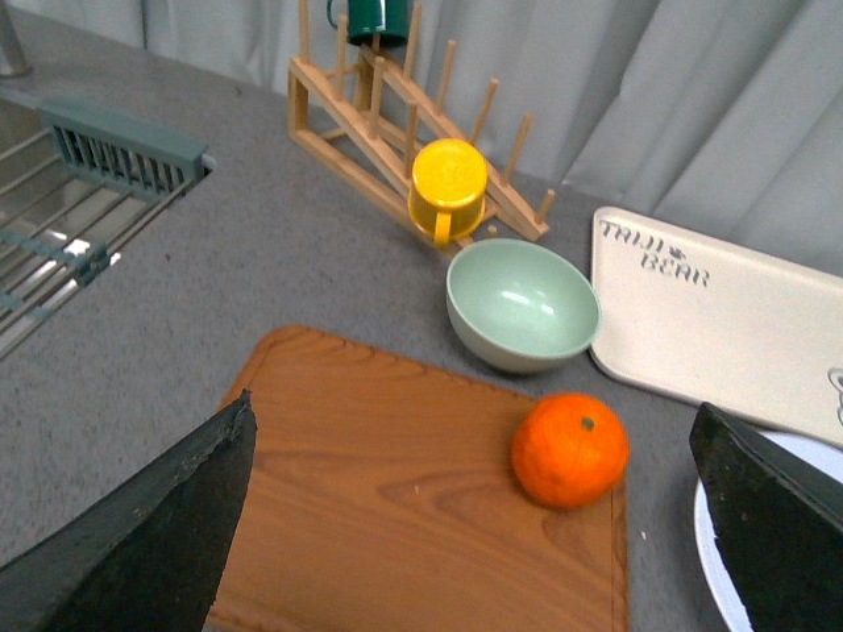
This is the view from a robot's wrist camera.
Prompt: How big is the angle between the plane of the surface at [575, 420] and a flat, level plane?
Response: 14 deg

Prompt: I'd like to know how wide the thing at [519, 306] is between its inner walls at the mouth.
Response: 5.2 in

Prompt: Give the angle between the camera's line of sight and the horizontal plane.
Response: 45 deg

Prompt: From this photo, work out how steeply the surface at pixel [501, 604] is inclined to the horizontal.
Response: 1 deg

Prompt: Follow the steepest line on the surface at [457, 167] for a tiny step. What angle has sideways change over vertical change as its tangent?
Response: 53 deg

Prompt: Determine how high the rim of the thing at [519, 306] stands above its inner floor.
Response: 2.0 in

